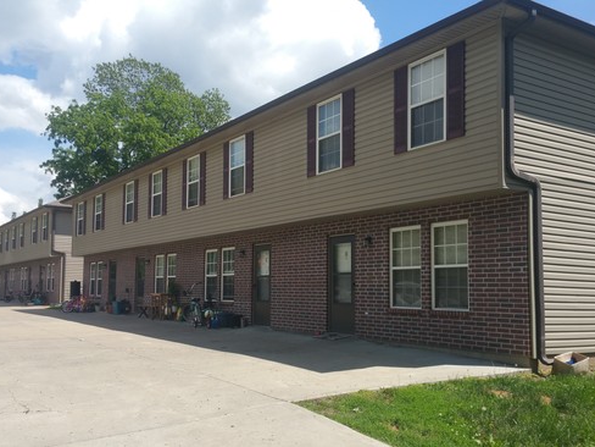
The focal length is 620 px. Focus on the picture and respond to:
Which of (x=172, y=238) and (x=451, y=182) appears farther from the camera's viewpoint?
(x=172, y=238)

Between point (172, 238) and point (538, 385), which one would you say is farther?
point (172, 238)

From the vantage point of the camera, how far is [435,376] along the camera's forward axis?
8.58m

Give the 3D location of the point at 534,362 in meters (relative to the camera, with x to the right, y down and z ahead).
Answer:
(3.53, 2.06, 9.15)

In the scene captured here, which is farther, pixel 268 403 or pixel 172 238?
pixel 172 238

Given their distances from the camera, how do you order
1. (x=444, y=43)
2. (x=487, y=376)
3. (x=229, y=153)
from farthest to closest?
(x=229, y=153), (x=444, y=43), (x=487, y=376)

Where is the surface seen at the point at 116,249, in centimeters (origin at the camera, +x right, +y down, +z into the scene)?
(-720, 104, 2523)

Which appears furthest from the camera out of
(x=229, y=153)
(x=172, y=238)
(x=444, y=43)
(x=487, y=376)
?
(x=172, y=238)

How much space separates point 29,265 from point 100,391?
3720cm

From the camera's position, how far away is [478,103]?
9635 millimetres

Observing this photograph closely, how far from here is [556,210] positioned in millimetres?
9754

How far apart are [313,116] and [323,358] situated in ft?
18.1

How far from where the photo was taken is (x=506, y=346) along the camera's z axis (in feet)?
31.4

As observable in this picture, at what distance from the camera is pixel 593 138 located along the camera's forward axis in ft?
34.3

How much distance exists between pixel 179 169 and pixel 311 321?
26.3ft

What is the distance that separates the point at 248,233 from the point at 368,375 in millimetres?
8793

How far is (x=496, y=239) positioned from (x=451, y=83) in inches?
104

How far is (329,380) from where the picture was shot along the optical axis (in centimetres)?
854

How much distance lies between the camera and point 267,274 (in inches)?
646

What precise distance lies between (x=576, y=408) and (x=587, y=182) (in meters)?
4.69

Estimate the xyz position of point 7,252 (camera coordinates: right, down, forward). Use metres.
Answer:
(-20.56, 2.04, 45.39)

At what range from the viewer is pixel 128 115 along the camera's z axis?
45021mm

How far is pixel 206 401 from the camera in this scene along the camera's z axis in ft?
24.4
